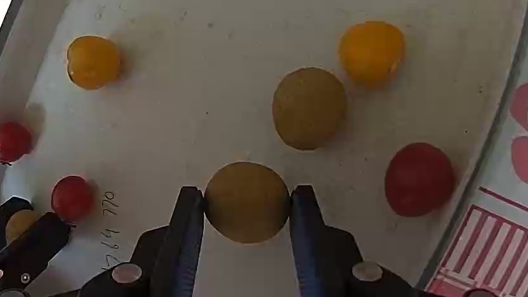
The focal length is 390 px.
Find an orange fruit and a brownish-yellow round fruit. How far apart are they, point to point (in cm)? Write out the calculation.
Orange fruit: at (372, 47), depth: about 11.7 cm
Brownish-yellow round fruit: at (245, 196), depth: about 11.8 cm
Offset across the image: about 6.1 cm
Depth offset = 11.8 - 11.7 = 0.1 cm
Straight-line distance = sqrt(offset across the image^2 + depth offset^2) = sqrt(6.1^2 + 0.1^2) = 6.1 cm
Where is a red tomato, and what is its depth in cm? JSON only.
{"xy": [421, 176], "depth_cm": 10.6}
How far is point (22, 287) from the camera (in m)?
0.13
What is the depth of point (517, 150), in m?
0.11
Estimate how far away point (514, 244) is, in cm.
10.7
